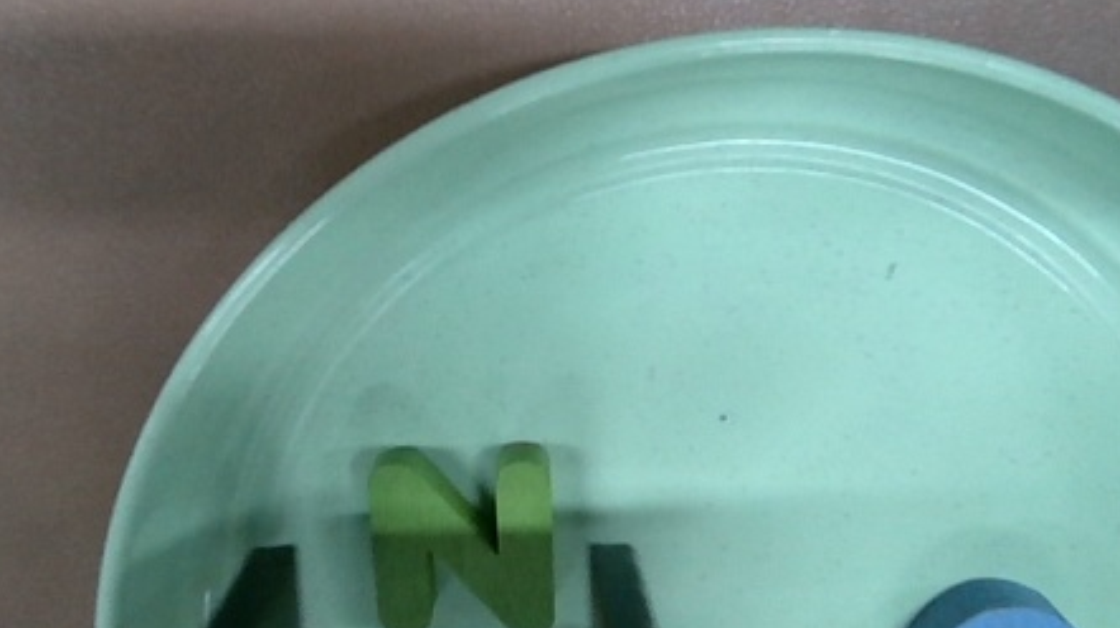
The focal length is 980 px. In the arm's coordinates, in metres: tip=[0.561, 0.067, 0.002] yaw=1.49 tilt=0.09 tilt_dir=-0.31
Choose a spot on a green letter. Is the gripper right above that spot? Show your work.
Green letter: pixel (502, 555)
Where the gripper would land: (440, 593)
Offset right in the picture: about 0.010 m
Offset up in the picture: about 0.009 m
Picture right, in the arm's axes = (cos(yaw), sin(yaw)) = (cos(1.49), sin(1.49)) = (0.081, 0.997)
Picture up, in the arm's axes = (-sin(yaw), cos(yaw)) = (-0.997, 0.081)
Move = offset right * picture right + offset up * picture up = 0.010 * (0.081, 0.997) + 0.009 * (-0.997, 0.081) = (-0.008, 0.011) m
Goal = tip + move = (0.561, 0.067) + (-0.008, 0.011) = (0.553, 0.078) m
Length of the move = sqrt((-0.008)^2 + 0.011^2) = 0.014 m
Lined up (within 0.02 m)? 0.014 < 0.02, so yes
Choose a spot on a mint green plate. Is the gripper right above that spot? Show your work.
Mint green plate: pixel (862, 322)
Where the gripper would land: (440, 593)
Offset right in the picture: about 0.069 m
Offset up in the picture: about 0.046 m
Picture right, in the arm's axes = (cos(yaw), sin(yaw)) = (cos(1.49), sin(1.49)) = (0.081, 0.997)
Picture up, in the arm's axes = (-sin(yaw), cos(yaw)) = (-0.997, 0.081)
Move = offset right * picture right + offset up * picture up = 0.069 * (0.081, 0.997) + 0.046 * (-0.997, 0.081) = (-0.040, 0.073) m
Goal = tip + move = (0.561, 0.067) + (-0.040, 0.073) = (0.521, 0.140) m
Length of the move = sqrt((-0.040)^2 + 0.073^2) = 0.083 m
Lined up (within 0.02 m)? 0.083 >= 0.02, so no
